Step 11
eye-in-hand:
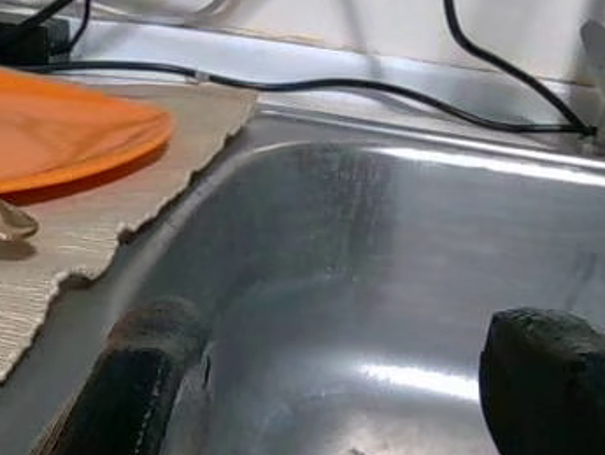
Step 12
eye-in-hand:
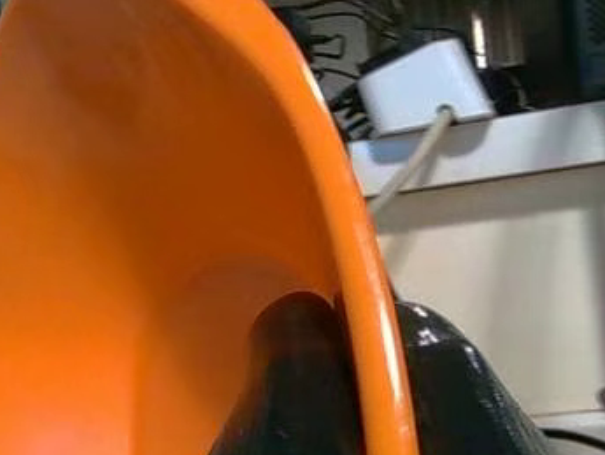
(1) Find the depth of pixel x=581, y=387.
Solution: Roughly 46.6 centimetres.
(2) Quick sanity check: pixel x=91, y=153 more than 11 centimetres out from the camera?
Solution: Yep.
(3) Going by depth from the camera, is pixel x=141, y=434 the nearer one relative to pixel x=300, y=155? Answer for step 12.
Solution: Nope.
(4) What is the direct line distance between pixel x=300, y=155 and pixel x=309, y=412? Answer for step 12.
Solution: Roughly 2.5 centimetres.
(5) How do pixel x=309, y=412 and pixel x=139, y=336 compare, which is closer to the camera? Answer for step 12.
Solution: Pixel x=309, y=412.
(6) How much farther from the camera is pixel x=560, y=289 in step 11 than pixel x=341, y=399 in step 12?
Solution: 40.6 centimetres.
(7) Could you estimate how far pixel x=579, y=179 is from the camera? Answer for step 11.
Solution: Roughly 45.1 centimetres.
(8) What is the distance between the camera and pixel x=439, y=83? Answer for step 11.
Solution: Roughly 53.5 centimetres.
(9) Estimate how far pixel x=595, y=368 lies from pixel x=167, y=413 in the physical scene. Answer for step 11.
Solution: Roughly 4.5 centimetres.
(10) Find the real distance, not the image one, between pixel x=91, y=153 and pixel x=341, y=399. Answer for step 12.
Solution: Roughly 10.7 centimetres.
